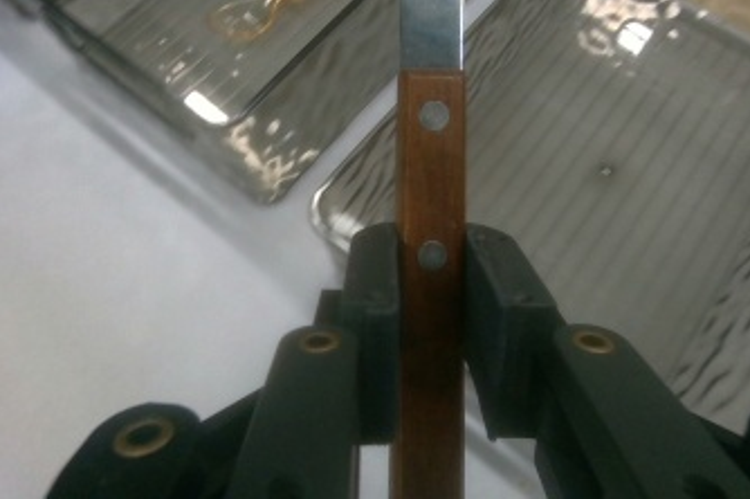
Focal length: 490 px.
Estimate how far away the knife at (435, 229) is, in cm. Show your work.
Real size ≈ 1.1 cm
Opposite edges: (398, 229), (463, 229)
Size in the image = 463 − 398 = 65 px
Depth = focal length × real size / size in the image = 490 × 1.1 / 65 = 8.3 cm
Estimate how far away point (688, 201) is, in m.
0.245
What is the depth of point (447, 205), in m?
0.085
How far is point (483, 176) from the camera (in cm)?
24.8
